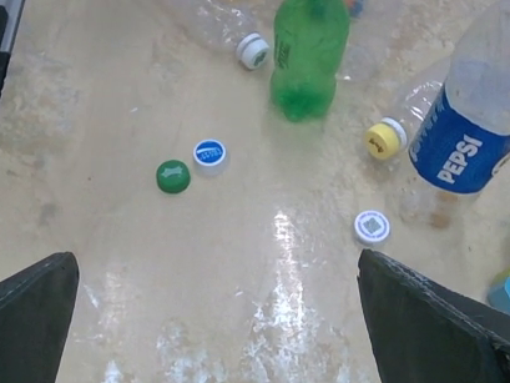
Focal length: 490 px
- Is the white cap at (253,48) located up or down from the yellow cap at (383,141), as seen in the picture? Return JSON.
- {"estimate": "up"}
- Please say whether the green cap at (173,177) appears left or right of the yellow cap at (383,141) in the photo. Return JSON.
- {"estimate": "left"}
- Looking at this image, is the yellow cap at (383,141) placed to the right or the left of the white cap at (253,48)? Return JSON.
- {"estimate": "right"}
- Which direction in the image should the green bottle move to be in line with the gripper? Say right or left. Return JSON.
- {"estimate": "left"}
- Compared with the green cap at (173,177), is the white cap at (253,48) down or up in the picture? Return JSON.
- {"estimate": "up"}
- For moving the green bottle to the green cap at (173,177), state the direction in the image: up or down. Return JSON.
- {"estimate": "down"}
